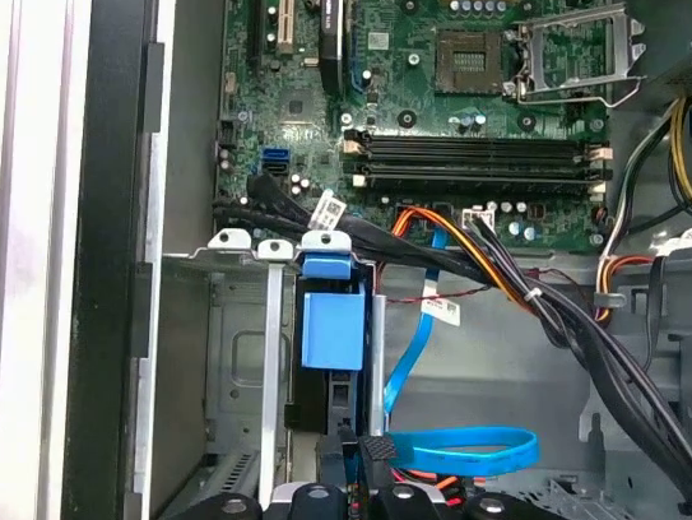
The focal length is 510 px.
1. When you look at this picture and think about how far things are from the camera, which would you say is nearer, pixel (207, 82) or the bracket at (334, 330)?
the bracket at (334, 330)
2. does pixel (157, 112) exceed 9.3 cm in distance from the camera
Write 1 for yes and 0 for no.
1
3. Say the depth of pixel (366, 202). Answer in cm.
31.9 cm
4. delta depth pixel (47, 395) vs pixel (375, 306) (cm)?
14.3 cm
